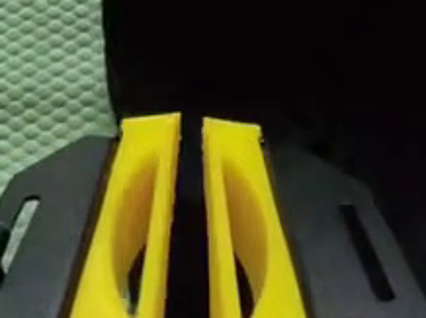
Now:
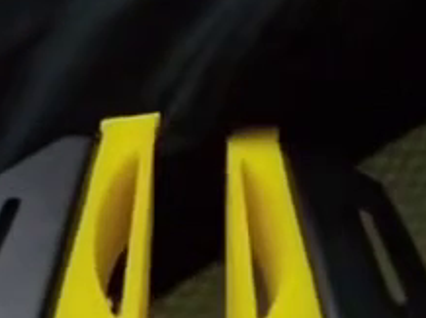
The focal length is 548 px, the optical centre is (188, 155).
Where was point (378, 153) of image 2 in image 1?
out of view
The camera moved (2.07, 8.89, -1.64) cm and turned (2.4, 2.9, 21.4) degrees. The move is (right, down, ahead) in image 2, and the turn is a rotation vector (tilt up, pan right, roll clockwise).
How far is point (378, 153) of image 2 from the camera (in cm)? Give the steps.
Same point in image 1: out of view, so can't triangulate
Depth by eye: about 20.1 cm
